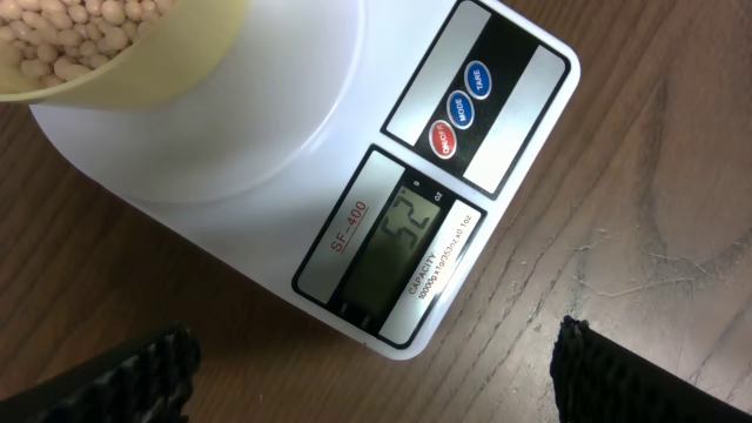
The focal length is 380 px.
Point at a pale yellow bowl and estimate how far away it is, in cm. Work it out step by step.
Position in the image: (176, 54)
Edge pixels: (30, 103), (241, 24)
Apparent size = √((241 − 30)² + (103 − 24)²) = 225 px
Actual size ≈ 6.9 cm
Depth = focal length × actual size / apparent size = 380 × 6.9 / 225 = 11.7 cm
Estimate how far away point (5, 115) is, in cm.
19.1
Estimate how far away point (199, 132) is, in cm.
14.4
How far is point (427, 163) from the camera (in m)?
0.16
